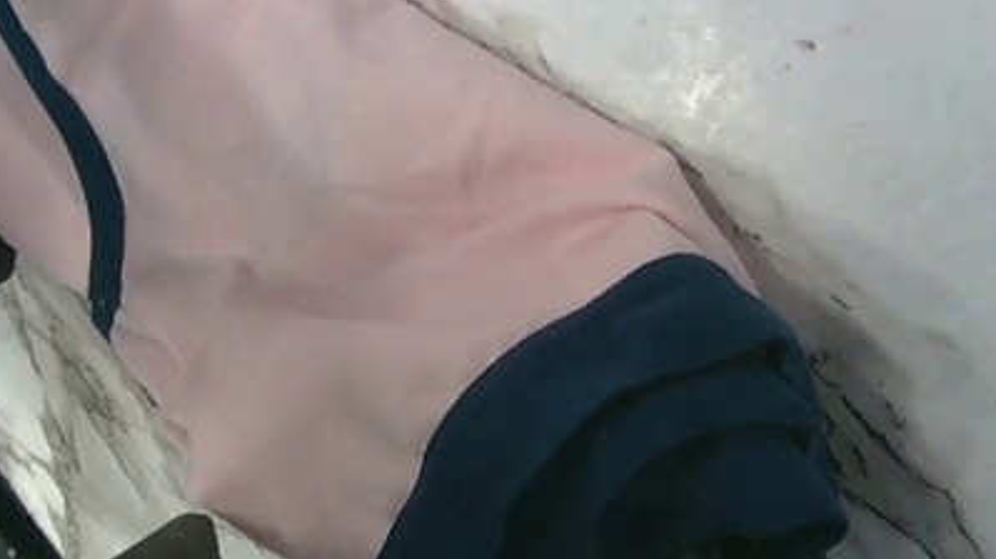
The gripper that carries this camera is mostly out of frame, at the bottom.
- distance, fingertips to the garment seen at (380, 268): 41 mm
